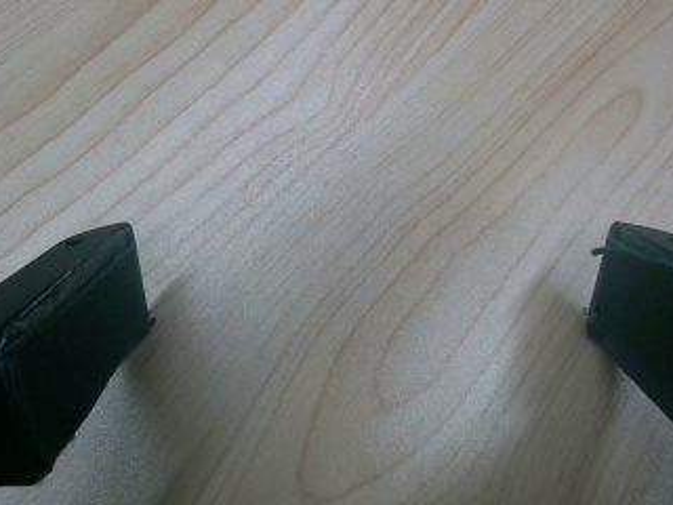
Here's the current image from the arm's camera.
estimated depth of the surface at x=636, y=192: 4 inches.
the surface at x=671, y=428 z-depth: 3 inches.
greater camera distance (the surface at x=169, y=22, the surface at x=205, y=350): The surface at x=169, y=22.
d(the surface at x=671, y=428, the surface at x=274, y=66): 5 inches.
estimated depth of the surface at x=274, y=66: 5 inches.
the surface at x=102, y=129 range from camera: 4 inches.
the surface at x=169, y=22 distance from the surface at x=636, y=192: 5 inches.
